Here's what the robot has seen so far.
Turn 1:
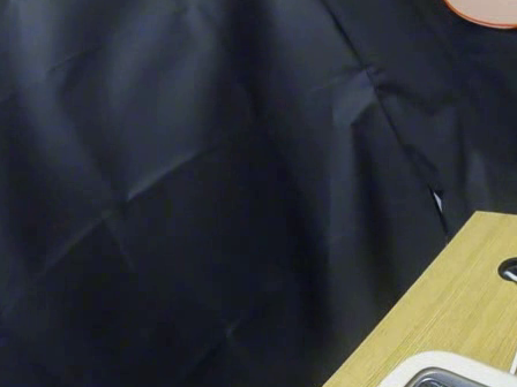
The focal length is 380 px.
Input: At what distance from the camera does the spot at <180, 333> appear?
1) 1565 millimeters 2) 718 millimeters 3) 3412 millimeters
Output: 2)
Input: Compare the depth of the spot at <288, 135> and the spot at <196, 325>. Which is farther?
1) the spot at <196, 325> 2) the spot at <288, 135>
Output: 2)
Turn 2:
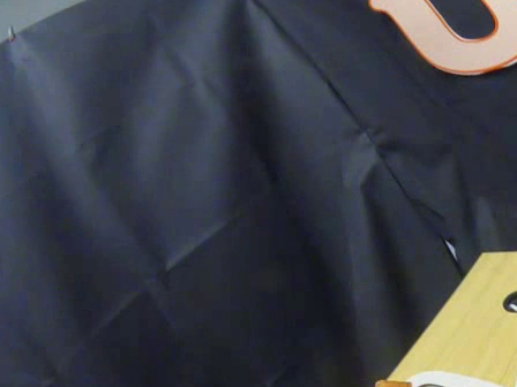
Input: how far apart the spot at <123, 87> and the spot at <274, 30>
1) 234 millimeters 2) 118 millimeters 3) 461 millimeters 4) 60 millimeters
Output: 3)
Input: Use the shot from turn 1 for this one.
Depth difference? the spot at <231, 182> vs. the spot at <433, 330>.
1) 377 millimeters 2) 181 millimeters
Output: 1)
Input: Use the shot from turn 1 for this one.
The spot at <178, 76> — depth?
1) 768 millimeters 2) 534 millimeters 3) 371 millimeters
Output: 1)
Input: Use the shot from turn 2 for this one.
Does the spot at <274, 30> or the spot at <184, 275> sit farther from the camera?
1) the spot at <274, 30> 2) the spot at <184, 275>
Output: 1)
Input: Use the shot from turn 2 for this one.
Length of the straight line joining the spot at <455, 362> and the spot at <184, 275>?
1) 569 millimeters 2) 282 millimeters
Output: 1)
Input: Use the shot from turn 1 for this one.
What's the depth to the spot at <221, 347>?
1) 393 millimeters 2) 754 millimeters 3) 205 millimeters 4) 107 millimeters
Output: 2)
